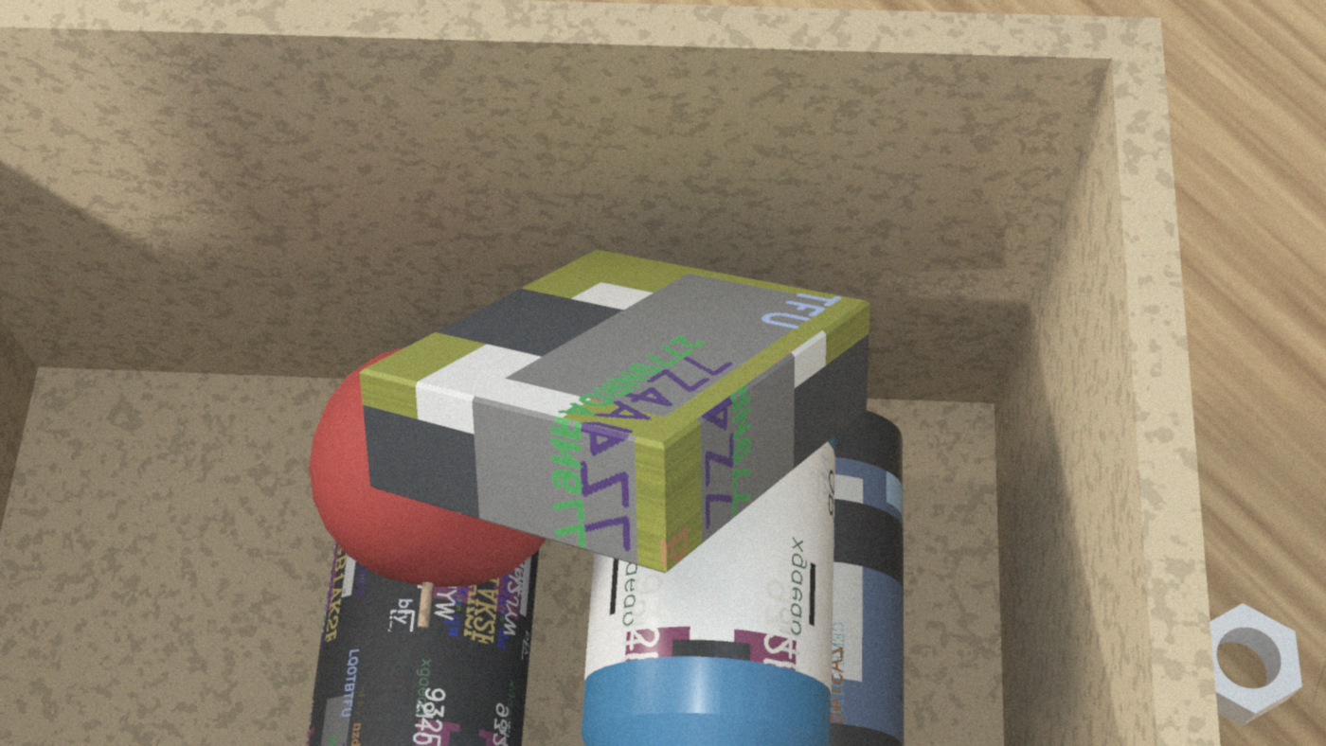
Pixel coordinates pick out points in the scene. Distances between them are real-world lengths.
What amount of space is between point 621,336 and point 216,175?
0.388 ft

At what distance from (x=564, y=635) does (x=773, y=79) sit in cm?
18.0

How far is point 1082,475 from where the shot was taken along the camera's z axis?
37.2cm

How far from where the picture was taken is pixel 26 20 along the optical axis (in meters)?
0.368

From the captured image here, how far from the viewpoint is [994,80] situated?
36.6cm

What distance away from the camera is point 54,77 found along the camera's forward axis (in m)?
0.384

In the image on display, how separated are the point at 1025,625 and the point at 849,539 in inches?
1.89

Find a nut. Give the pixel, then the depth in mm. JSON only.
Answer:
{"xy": [1271, 652], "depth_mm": 468}

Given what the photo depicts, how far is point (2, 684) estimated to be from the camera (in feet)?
1.573

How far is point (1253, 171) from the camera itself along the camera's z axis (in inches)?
21.34

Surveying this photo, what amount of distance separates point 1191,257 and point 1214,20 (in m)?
0.088

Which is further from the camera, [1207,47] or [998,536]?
[1207,47]

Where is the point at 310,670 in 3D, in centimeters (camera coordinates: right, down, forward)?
(-9.5, 8.1, 47.9)

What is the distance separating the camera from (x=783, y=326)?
365 millimetres

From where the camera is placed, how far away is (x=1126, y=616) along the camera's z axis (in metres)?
0.324

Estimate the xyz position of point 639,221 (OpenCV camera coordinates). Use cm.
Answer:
(-0.6, -3.7, 42.5)

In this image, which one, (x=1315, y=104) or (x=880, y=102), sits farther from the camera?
(x=1315, y=104)

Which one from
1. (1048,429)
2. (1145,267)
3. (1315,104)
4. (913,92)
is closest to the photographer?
(1145,267)
